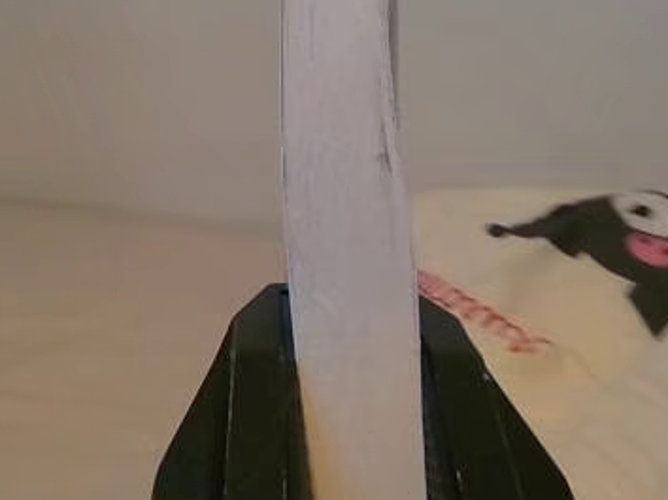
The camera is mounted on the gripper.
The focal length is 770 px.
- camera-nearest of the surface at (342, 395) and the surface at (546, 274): The surface at (342, 395).
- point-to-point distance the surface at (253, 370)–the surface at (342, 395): 1 centimetre.
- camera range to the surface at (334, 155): 8 centimetres.
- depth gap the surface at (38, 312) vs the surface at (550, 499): 73 centimetres.
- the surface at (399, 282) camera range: 8 centimetres.
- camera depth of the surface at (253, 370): 8 centimetres.
